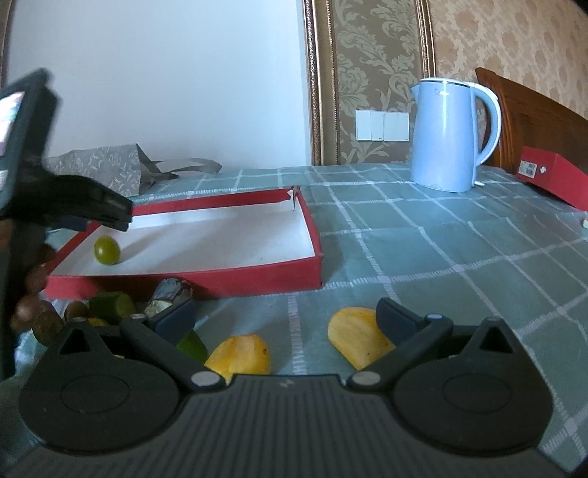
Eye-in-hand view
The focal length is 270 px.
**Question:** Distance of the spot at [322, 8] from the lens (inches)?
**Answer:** 22.6 in

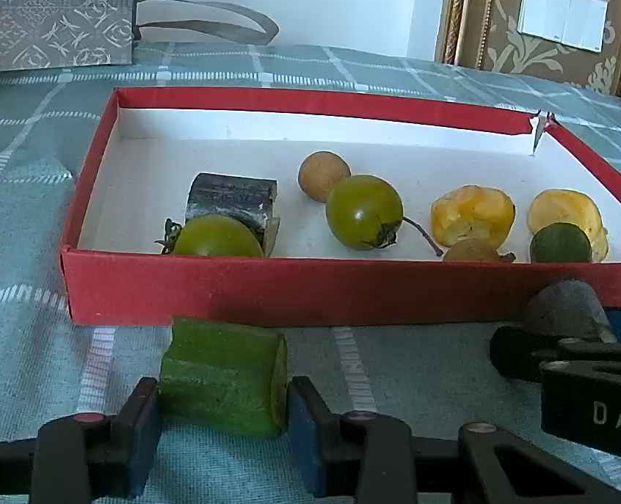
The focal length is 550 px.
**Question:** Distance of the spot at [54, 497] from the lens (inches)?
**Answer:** 2.7 in

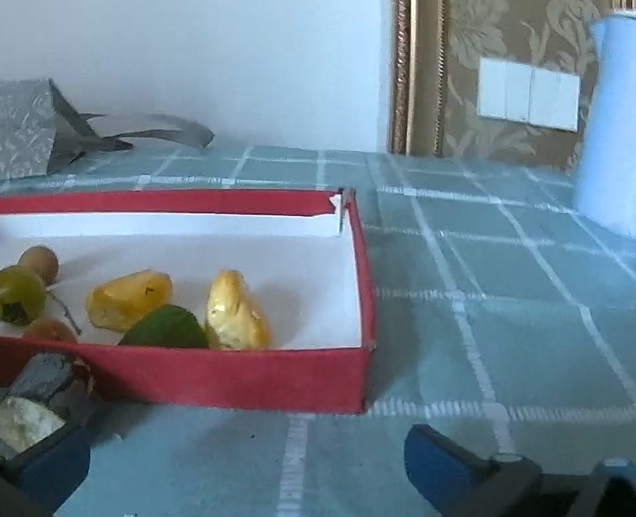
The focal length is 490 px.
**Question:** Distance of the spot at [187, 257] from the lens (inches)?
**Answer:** 13.1 in

